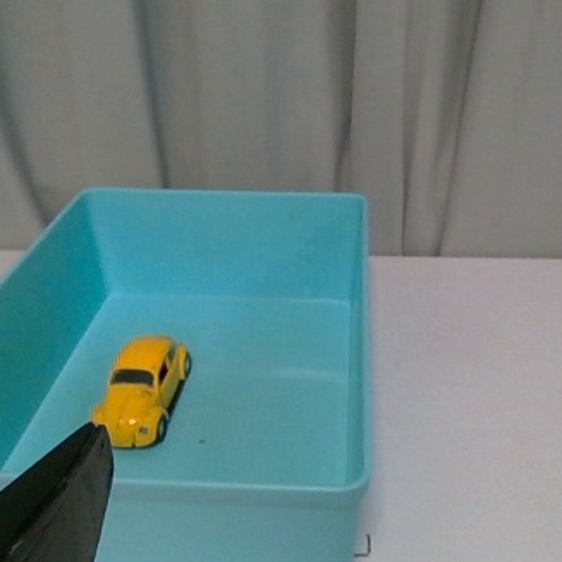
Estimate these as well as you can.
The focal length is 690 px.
What distance is the yellow beetle toy seen at x=145, y=390 from the robot's fingertips?
(1) 101.1 cm (2) 35.5 cm (3) 59.9 cm
2
